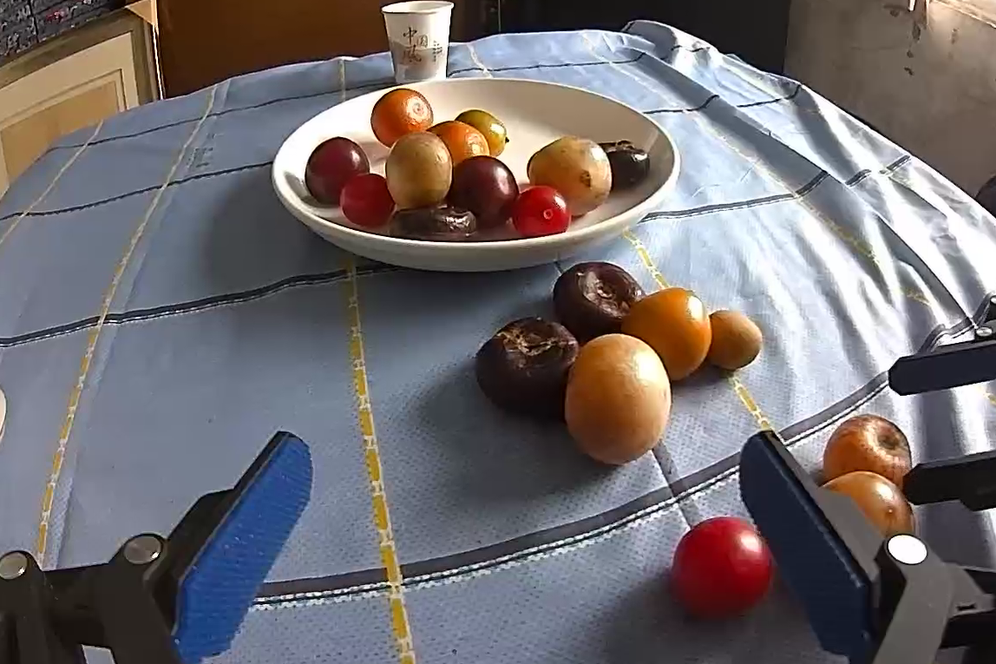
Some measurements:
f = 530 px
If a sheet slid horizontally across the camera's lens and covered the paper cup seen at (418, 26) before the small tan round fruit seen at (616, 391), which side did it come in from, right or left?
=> left
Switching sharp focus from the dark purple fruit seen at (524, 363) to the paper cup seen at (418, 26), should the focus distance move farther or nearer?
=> farther
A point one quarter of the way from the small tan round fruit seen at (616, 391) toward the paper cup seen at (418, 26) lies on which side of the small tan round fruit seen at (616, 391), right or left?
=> left
